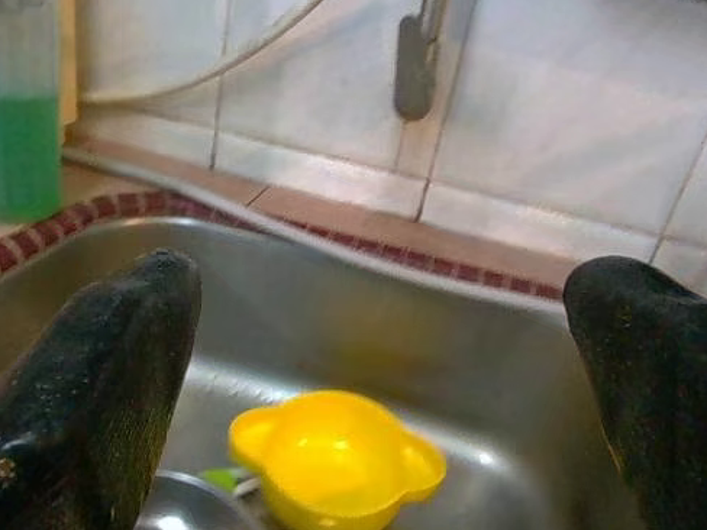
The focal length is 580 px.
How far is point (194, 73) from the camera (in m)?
0.481
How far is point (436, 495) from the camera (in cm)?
41.9
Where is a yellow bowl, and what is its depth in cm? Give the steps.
Location: (335, 461)
Edge pixels: (297, 396), (386, 528)
Size in the image = sqrt((386 - 297)^2 + (528 - 396)^2) = 159 px
Real size ≈ 10.7 cm
Depth = focal length * real size / size in the image = 580 * 10.7 / 159 = 39.0 cm
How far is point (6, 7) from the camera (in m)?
0.314
